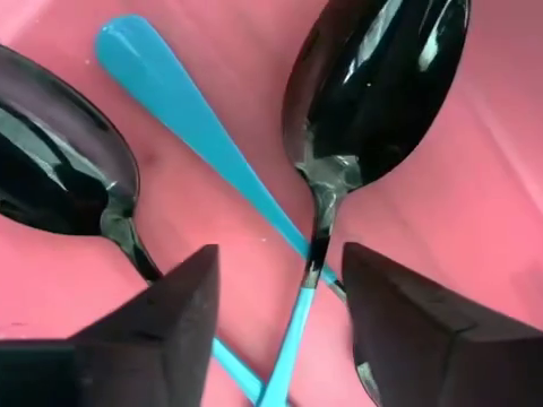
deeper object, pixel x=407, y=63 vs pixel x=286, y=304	pixel x=286, y=304
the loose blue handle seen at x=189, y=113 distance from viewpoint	0.108 m
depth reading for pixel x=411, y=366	0.078 m
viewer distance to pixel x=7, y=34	0.099 m
